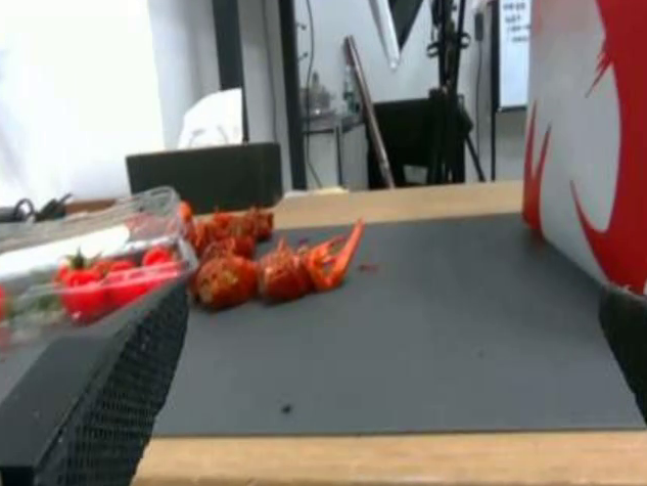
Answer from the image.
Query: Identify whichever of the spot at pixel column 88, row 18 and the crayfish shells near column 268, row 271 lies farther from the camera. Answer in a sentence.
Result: Of the two, the spot at pixel column 88, row 18 and the crayfish shells near column 268, row 271, the farther is the spot at pixel column 88, row 18.
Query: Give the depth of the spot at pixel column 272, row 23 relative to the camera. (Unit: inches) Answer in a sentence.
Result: Along the camera's viewing axis, the spot at pixel column 272, row 23 is 52.7in out.
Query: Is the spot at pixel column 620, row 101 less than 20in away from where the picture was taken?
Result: yep
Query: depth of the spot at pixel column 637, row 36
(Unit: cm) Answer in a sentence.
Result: From where the picture was taken, the spot at pixel column 637, row 36 is about 26.0cm away.
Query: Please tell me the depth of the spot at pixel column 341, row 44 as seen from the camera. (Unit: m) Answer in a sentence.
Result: Along the camera's viewing axis, the spot at pixel column 341, row 44 is 2.775m out.
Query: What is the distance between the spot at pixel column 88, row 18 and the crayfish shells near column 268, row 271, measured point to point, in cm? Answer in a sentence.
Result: The straight-line distance between the spot at pixel column 88, row 18 and the crayfish shells near column 268, row 271 is 70.1cm.
